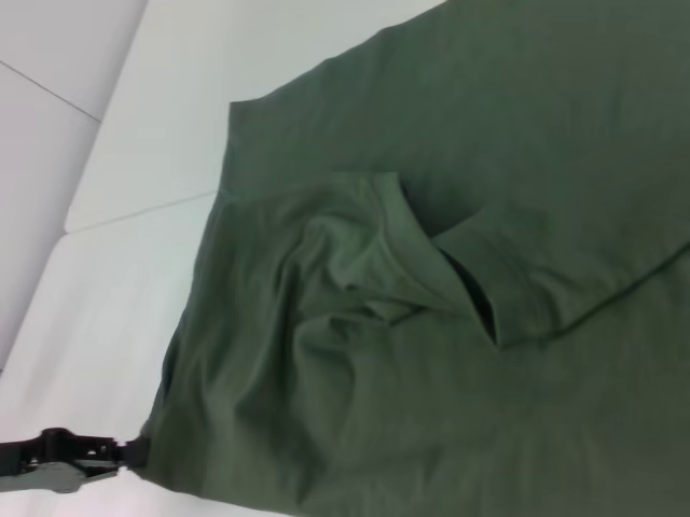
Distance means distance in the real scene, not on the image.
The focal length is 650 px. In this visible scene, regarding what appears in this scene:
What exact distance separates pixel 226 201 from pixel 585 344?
398 millimetres

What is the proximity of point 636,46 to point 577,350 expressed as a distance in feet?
0.602

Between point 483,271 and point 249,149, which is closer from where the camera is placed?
point 483,271

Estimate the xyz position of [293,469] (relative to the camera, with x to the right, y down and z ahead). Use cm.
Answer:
(-3.8, 13.9, 43.6)

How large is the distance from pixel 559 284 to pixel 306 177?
11.05 inches

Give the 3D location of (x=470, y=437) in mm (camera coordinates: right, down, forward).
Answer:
(65, 96, 355)

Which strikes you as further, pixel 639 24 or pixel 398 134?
pixel 398 134

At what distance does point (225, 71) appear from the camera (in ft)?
2.513

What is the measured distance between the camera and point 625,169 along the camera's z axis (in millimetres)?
349

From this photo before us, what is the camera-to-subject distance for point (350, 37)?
609 millimetres

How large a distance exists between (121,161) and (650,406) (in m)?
0.751

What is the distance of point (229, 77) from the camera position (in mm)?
754

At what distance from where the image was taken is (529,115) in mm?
420

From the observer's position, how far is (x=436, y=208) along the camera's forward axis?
443 millimetres

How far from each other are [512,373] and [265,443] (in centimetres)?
19.8

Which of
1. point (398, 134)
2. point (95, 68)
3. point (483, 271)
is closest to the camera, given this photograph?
point (483, 271)

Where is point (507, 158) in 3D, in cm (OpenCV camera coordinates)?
(10.0, -6.5, 41.9)

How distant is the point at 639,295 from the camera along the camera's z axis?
320 millimetres

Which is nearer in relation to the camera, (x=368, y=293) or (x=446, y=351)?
(x=446, y=351)

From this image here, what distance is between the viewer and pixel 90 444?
489 millimetres

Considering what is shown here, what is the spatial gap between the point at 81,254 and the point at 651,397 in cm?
72.4

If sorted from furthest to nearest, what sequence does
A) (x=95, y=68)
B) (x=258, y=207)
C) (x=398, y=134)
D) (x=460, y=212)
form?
(x=95, y=68) > (x=258, y=207) > (x=398, y=134) > (x=460, y=212)

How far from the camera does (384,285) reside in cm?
39.0
